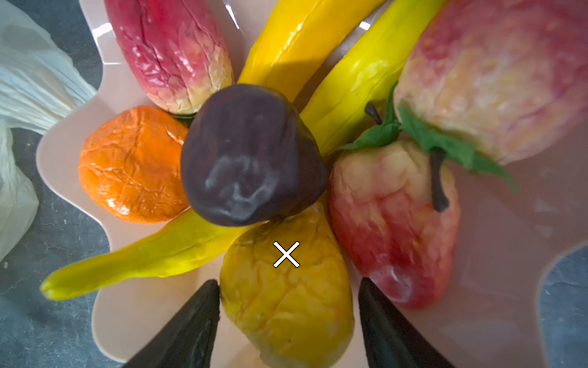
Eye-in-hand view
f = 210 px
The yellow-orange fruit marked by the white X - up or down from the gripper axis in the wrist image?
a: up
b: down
a: up
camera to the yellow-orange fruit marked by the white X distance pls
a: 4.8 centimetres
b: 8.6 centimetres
b: 8.6 centimetres
